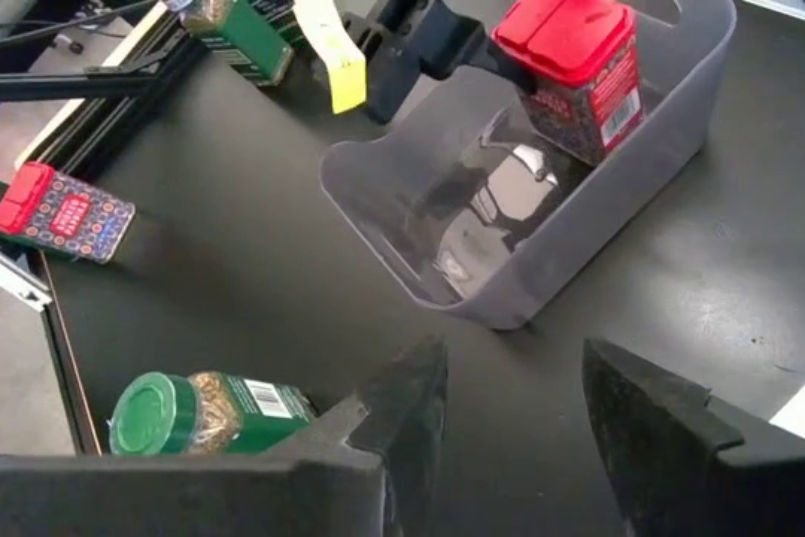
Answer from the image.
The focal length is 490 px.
1. left or right to line up w/ the green-lidded jar seen at (210, 412)?
Left.
2. How much should the hand move in the plane perpendicular to the gripper's axis to point right at the green lid?
Left by 15.8cm, down by 8.3cm.
3. Quick check: fingertips to the green lid, along the approach axis, how far?
9.4cm.
4. How far does the TCP still need to travel forward to reach the level of the green-lidded jar seen at (210, 412)?
10.5cm.
